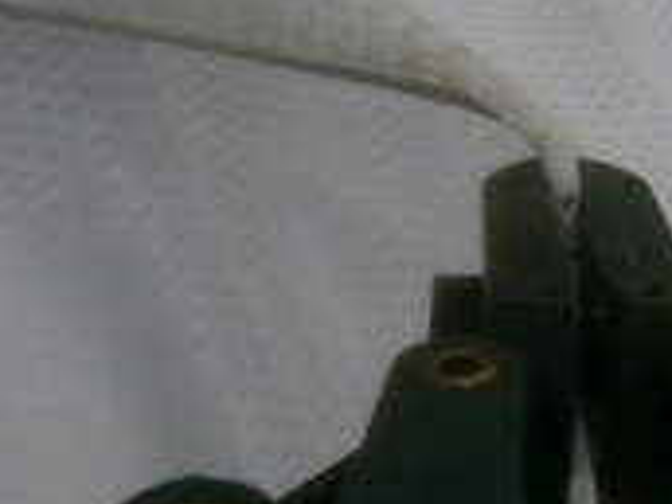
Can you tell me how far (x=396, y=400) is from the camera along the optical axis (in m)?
0.07

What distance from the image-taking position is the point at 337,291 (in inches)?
8.79

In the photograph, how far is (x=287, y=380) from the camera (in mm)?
212

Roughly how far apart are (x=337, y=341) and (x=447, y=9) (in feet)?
0.39

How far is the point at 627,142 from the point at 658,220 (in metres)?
0.18

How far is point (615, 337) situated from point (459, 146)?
0.573ft

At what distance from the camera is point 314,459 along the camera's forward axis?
0.21 meters

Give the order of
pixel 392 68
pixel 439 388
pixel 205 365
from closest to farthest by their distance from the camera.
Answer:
pixel 439 388, pixel 392 68, pixel 205 365

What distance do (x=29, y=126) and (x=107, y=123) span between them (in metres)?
0.02

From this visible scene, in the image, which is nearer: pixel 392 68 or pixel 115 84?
pixel 392 68

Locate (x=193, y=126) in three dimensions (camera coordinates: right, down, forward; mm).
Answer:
(-37, -34, 234)

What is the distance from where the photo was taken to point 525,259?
0.276 feet

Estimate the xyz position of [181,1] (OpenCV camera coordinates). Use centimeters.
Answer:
(-3.4, -5.6, 19.4)

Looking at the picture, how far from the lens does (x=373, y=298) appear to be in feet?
0.73

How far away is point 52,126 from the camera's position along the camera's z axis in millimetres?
229

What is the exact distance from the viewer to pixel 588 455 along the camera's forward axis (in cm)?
8.3

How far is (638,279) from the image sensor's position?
0.252 feet

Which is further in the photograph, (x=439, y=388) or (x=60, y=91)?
(x=60, y=91)

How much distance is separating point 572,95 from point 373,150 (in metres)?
0.07

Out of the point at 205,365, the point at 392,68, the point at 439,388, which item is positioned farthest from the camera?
the point at 205,365

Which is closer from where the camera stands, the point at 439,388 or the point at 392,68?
the point at 439,388

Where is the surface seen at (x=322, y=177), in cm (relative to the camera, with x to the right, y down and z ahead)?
(-0.3, -2.0, 23.5)

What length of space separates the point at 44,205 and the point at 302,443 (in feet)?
0.28
